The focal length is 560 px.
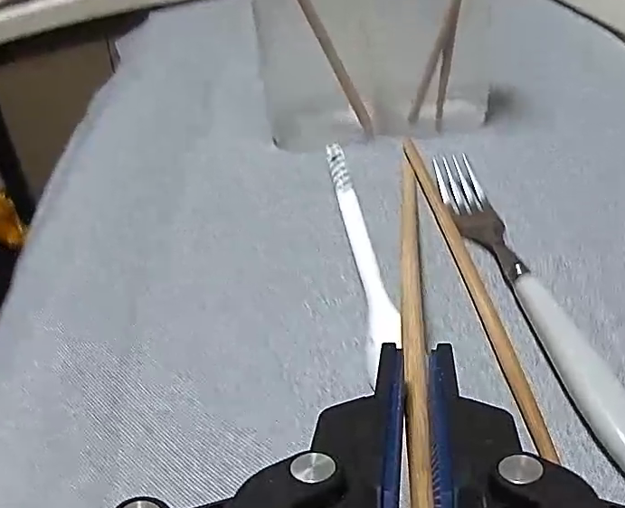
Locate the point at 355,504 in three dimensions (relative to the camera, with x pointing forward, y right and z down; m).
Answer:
(0.077, 0.005, 0.037)

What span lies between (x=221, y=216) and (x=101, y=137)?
6.84 inches

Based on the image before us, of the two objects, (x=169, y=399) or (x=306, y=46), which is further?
(x=306, y=46)

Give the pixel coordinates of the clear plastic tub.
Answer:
[377,22]

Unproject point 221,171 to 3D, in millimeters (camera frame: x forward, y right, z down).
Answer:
(335, -57, -50)

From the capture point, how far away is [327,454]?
3.50 inches

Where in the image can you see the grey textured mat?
(201,320)

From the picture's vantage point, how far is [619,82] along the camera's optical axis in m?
0.375

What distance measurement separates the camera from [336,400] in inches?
7.65

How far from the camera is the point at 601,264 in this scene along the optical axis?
0.745 feet

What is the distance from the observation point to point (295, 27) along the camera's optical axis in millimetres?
307

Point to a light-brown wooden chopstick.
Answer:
(413,266)

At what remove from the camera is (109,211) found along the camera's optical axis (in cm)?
31.7

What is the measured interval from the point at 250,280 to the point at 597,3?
0.465 m

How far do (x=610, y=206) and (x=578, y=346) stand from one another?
0.114m

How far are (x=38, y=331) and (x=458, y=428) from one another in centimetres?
21.7

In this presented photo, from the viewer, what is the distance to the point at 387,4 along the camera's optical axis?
0.299m

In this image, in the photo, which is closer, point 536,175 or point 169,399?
point 169,399

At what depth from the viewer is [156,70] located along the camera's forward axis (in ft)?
1.697

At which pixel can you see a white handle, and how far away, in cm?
[535, 311], 20.1 cm
